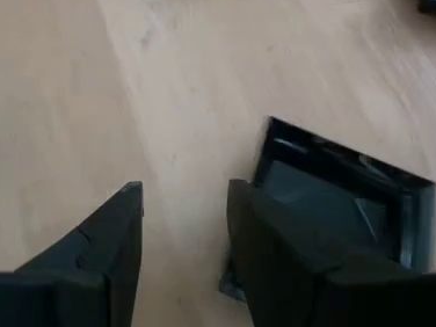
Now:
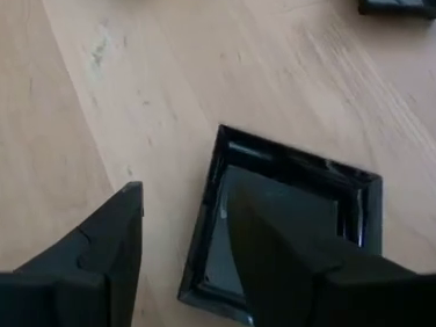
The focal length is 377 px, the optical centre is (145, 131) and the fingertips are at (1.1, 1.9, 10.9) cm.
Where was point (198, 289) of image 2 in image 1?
[235, 281]
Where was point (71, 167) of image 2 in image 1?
[114, 149]
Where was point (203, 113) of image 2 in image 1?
[249, 104]
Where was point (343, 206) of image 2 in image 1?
[390, 212]
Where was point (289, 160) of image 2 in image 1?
[336, 159]
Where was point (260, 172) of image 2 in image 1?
[306, 170]
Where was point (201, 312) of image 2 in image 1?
[239, 303]
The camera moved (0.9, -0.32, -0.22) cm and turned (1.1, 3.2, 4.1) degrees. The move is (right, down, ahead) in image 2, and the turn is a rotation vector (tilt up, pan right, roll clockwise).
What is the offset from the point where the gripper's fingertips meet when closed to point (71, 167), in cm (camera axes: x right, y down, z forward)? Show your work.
In image 1: (114, 149)
Lens distortion: small
With the camera's turn undone = (114, 149) rotated by (-1.1, -3.2, -4.1) degrees = (94, 159)
Disparity in x = 94 - 71 = 23 px
Pixels from centre = 94 - 145 = -51 px
Depth = (focal length * move right - pixels from centre * move ahead) / disparity = (377 * 0.9 - (-51) * (-0.22)) / 23 = (339.3 - 11.22) / 23 = 328.08 / 23 = 14.3 cm
Right of the camera = (x - centre x) * depth / focal length = (71 - 145) * 14.3 / 377 = -2.8 cm
Down from the camera = (y - centre y) * depth / focal length = (167 - 131) * 14.3 / 377 = 1.4 cm
From the fingertips = (right, down, depth) - fingertips = (-2.8, 1.4, 14.3) - (1.1, 1.9, 10.9) = (-3.9, -0.5, 3.4) cm
Between the fingers? no
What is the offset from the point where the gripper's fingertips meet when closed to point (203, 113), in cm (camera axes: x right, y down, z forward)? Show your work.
In image 1: (249, 104)
Lens distortion: small
With the camera's turn undone = (249, 104) rotated by (-1.1, -3.2, -4.1) degrees = (225, 105)
Disparity in x = 225 - 203 = 22 px
Pixels from centre = 225 - 145 = 80 px
Depth = (focal length * move right - pixels from centre * move ahead) / disparity = (377 * 0.9 - 80 * (-0.22)) / 22 = (339.3 - (-17.6)) / 22 = 356.9 / 22 = 16.2 cm
Right of the camera = (x - centre x) * depth / focal length = (203 - 145) * 16.2 / 377 = 2.5 cm
Down from the camera = (y - centre y) * depth / focal length = (113 - 131) * 16.2 / 377 = -0.8 cm
From the fingertips = (right, down, depth) - fingertips = (2.5, -0.8, 16.2) - (1.1, 1.9, 10.9) = (1.4, -2.7, 5.3) cm
Between the fingers? no
